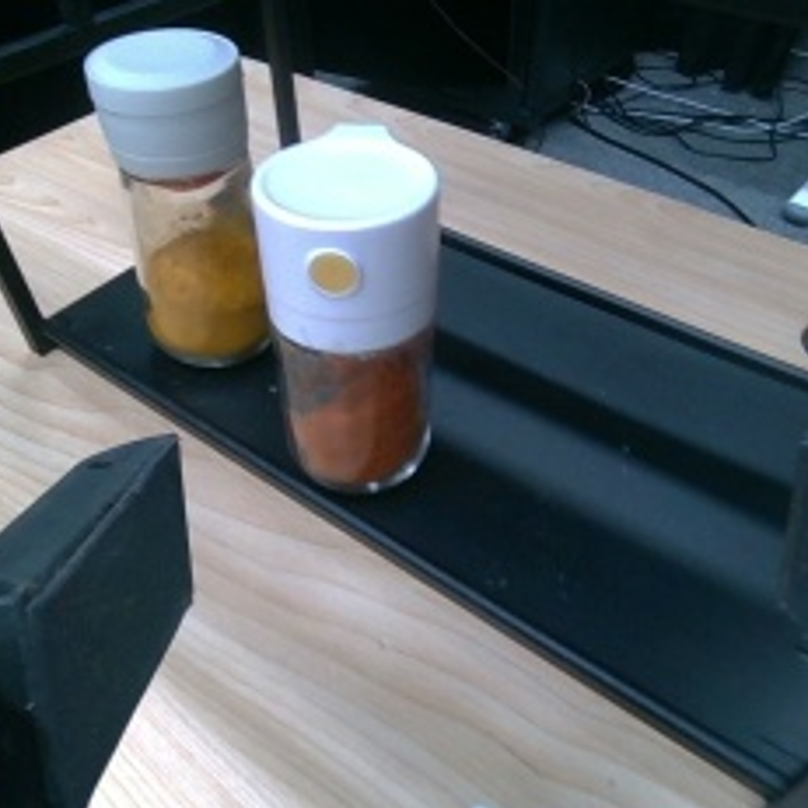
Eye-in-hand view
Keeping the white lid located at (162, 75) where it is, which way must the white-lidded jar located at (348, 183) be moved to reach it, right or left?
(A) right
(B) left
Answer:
B
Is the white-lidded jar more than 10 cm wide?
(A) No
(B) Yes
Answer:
A
